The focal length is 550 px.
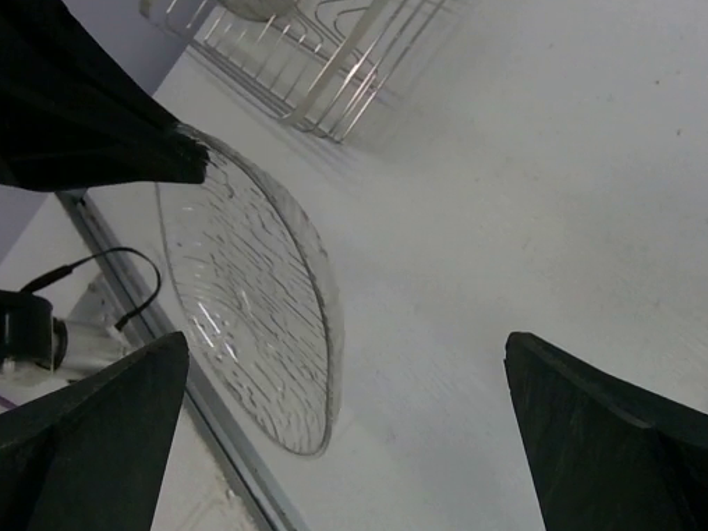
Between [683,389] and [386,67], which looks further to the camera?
[386,67]

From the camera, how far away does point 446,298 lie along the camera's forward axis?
18.21 inches

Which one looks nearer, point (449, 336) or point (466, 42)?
point (449, 336)

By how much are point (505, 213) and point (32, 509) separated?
0.42m

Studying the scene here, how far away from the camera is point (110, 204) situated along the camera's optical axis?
2.377 ft

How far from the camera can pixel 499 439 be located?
415 millimetres

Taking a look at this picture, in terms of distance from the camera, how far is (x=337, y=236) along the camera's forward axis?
0.53 meters

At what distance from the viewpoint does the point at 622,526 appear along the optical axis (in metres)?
0.09

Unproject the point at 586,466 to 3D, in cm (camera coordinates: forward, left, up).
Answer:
(10.0, -4.2, -3.7)

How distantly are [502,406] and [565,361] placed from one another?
32.4 cm

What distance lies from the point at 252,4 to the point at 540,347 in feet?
1.97

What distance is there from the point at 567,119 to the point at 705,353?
0.674 feet

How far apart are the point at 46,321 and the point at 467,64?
0.48m

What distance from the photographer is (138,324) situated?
2.083 ft

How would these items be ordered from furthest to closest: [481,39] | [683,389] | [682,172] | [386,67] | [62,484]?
[386,67], [481,39], [682,172], [683,389], [62,484]

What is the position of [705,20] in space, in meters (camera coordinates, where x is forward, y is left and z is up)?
(0.410, -0.266, 0.186)

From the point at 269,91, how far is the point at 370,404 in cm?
36.7

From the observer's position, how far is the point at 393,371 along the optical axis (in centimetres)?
47.1

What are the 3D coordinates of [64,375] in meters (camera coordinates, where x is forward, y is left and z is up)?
(0.585, 0.312, -0.118)

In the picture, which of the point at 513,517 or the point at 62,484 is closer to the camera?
the point at 62,484

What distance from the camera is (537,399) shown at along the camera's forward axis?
124mm

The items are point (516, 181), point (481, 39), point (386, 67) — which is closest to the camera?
point (516, 181)

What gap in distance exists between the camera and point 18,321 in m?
0.52
